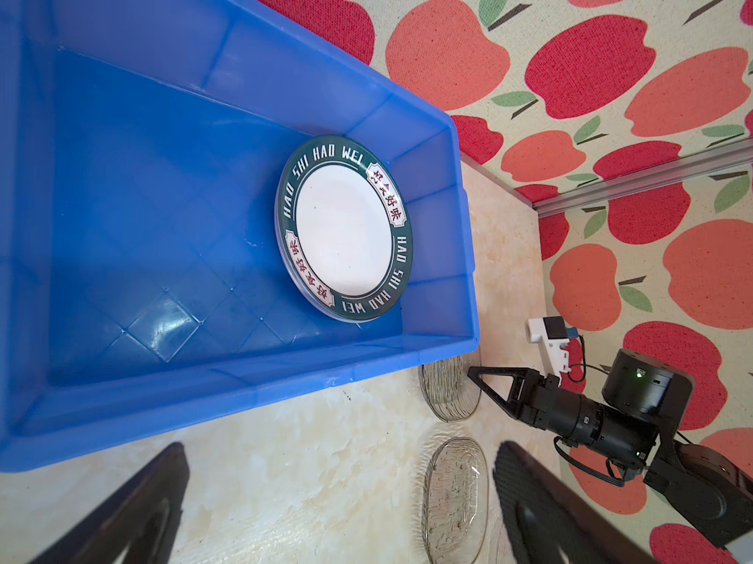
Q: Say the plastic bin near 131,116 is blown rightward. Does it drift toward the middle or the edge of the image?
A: The middle.
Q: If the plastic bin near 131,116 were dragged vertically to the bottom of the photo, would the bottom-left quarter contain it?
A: Yes.
